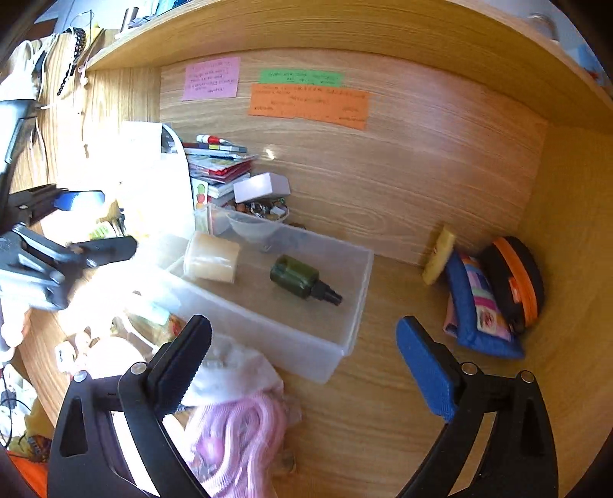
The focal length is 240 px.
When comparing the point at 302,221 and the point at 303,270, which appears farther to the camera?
the point at 302,221

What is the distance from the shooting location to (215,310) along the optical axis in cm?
20.0

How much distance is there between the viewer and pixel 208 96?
36.6 cm

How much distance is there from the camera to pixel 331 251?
308mm

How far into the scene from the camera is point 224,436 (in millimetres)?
138

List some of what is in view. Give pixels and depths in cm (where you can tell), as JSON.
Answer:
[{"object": "dark green spray bottle", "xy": [303, 280], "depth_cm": 28.7}, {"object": "clear plastic bin", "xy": [356, 307]}, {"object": "cream jar", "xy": [211, 258], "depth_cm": 27.0}]

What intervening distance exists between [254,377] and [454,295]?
277mm

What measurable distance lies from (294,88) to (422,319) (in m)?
0.41

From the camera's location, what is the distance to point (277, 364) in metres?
0.22

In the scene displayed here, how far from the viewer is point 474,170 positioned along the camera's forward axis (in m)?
0.28

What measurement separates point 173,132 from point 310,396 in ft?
1.20

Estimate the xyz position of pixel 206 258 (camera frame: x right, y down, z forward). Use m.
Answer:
(-0.116, 0.005, 0.268)

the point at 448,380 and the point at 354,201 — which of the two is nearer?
the point at 448,380

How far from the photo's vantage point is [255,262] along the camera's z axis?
0.36 meters

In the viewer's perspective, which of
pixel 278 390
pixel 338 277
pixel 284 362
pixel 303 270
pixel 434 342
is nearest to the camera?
pixel 434 342

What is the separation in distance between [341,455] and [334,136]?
1.362ft

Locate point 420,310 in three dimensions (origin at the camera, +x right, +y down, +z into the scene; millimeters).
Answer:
(172, 83, 310)

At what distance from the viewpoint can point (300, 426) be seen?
17.1 cm
